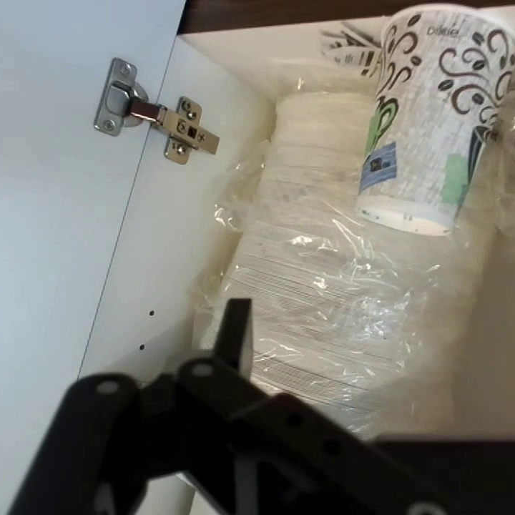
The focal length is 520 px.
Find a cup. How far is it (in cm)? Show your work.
Location: (452, 51)
Edges: (376, 93), (485, 141)
Size in pixels = √((485 − 376)² + (141 − 93)²) = 119 px
Actual size ≈ 6.8 cm
Depth = focal length × actual size / size in pixels = 520 × 6.8 / 119 = 29.7 cm
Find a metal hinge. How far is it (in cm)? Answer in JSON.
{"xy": [125, 106], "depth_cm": 40.8}
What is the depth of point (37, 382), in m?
0.402
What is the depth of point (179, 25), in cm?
43.4
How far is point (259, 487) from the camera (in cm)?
10.0
